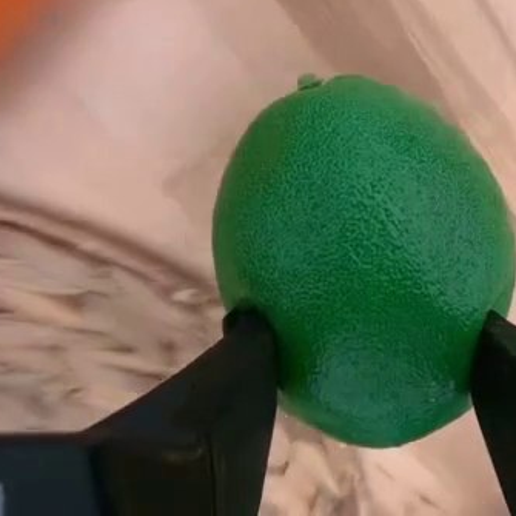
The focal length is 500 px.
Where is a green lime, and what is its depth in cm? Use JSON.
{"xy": [365, 254], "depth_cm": 8.0}
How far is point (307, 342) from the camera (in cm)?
8.7
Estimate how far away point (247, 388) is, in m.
0.074
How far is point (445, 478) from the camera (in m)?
0.232
